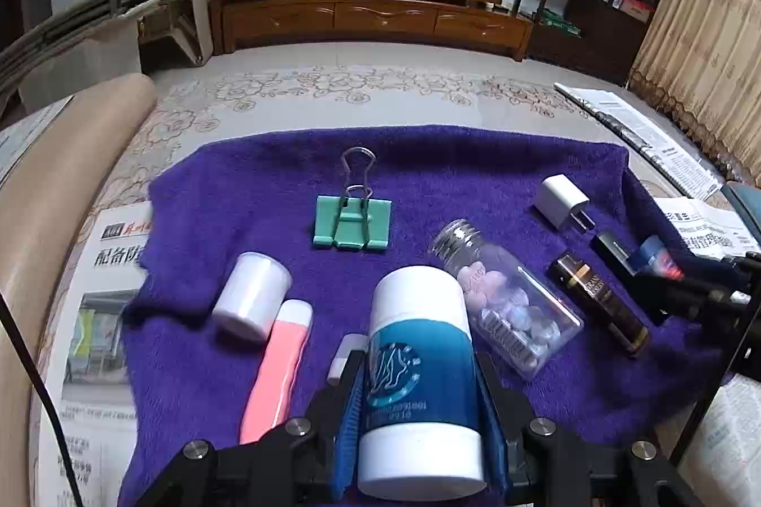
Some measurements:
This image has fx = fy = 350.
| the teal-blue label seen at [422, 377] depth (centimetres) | 9 |
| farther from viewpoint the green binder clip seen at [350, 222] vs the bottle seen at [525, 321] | green binder clip |
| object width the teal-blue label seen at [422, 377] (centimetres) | 3 |
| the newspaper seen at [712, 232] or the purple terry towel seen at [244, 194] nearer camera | purple terry towel |
